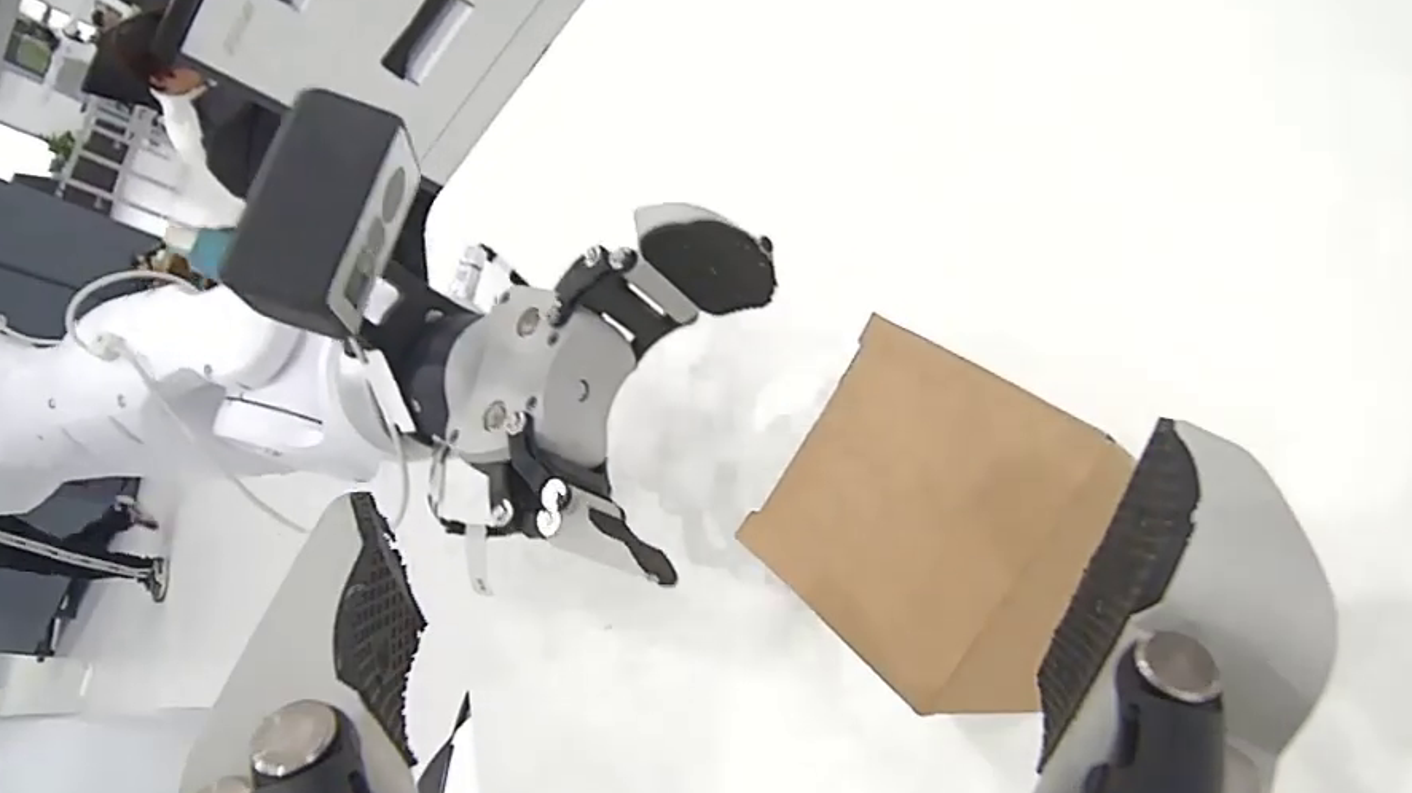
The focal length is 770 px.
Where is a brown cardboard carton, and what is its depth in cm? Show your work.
Location: (939, 515)
Edges: (865, 661), (1015, 387)
Size in the image = √((1015 − 865)² + (661 − 387)²) = 312 px
True size ≈ 8.1 cm
Distance from the camera = focal length × true size / size in the image = 770 × 8.1 / 312 = 20.0 cm
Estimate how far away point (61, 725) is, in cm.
42.9
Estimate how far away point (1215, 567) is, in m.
0.08
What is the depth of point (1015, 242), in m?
0.30
